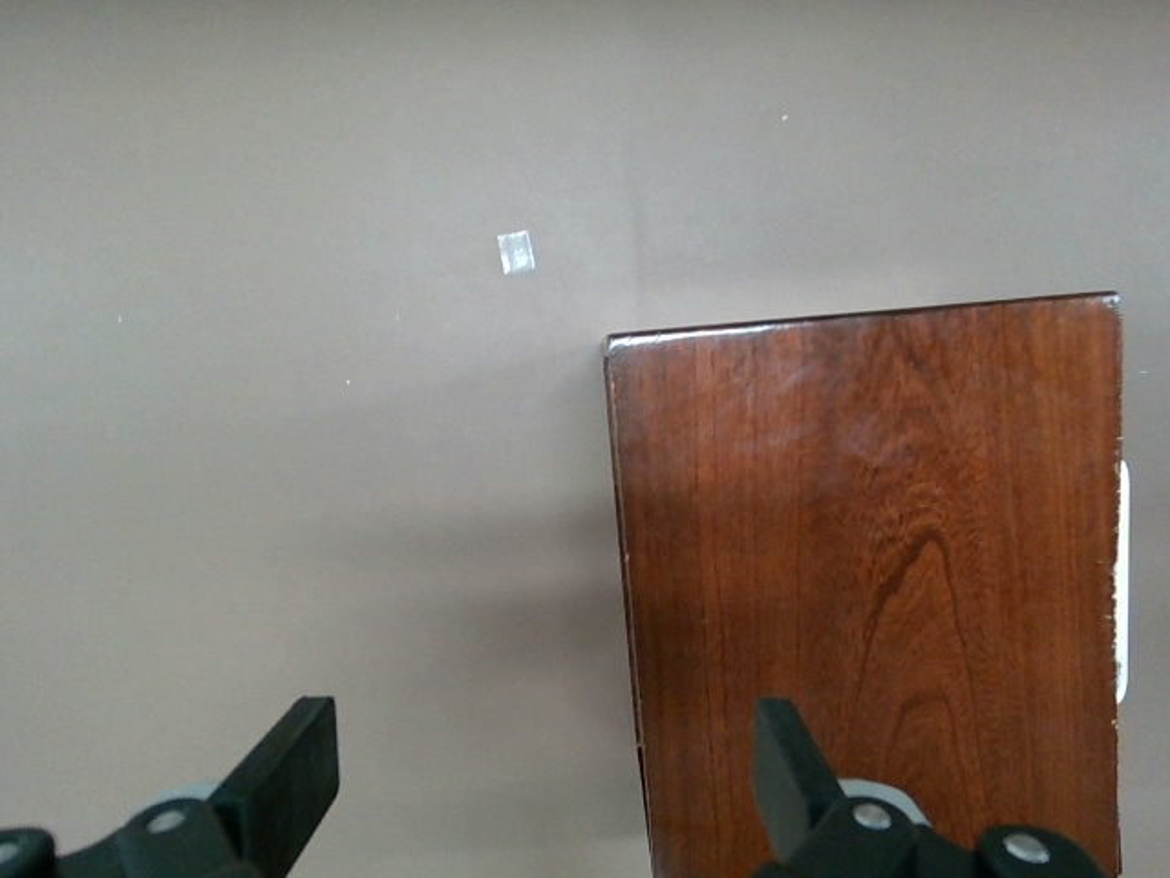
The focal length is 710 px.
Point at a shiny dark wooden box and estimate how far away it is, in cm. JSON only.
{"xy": [876, 584], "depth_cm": 36.9}
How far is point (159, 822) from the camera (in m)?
0.10
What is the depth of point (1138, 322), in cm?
55.8
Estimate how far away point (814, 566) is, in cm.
36.7
